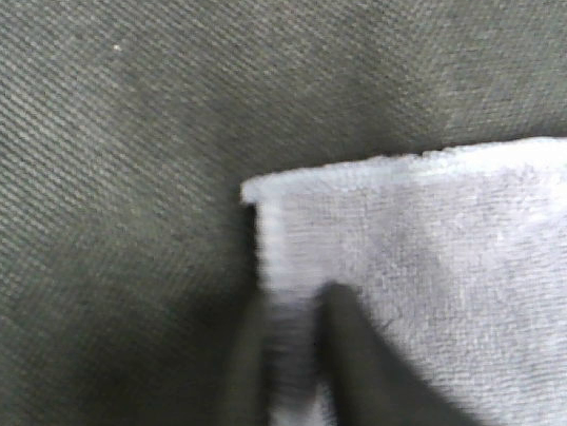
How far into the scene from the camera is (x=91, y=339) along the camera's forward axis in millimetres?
115

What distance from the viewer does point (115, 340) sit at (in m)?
0.116

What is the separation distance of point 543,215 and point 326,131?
55mm

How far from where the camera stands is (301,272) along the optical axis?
0.112m

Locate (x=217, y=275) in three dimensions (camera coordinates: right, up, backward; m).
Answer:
(-0.015, -0.014, -0.118)

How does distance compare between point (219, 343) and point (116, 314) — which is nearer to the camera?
point (219, 343)

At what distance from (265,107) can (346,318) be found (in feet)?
0.171

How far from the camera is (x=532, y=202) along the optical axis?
12.1cm

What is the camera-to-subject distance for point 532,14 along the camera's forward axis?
12.8 cm

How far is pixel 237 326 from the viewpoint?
0.329ft

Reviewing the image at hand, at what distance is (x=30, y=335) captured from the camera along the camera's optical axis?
114 mm

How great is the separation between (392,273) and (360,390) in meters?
0.036

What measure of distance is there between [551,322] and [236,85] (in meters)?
0.091

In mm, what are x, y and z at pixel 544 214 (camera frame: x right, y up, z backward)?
(62, 0, -123)

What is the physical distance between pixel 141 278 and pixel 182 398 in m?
0.046

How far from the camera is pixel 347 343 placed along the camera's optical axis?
9.6 centimetres

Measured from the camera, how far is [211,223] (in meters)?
0.119

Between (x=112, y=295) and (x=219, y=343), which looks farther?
(x=112, y=295)

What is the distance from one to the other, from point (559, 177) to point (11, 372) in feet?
0.432

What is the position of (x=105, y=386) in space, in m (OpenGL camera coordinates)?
(-0.038, -0.037, -0.115)
